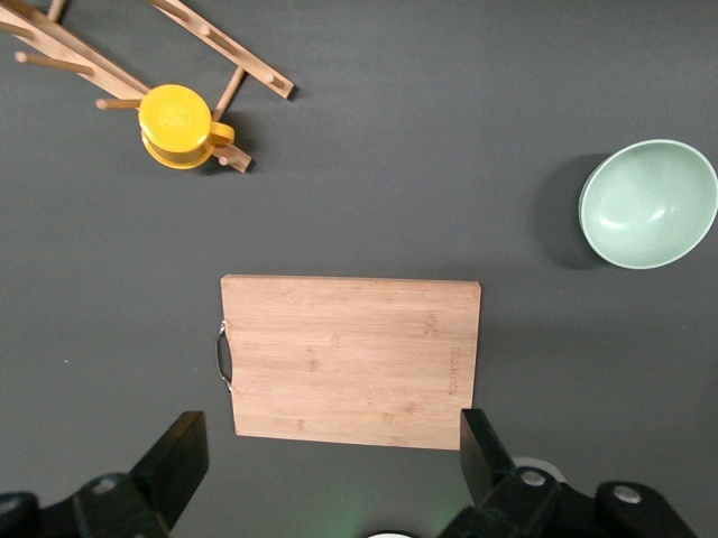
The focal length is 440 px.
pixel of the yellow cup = (181, 128)
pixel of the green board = Not in this picture.
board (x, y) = (350, 360)
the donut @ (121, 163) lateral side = Donut not found.
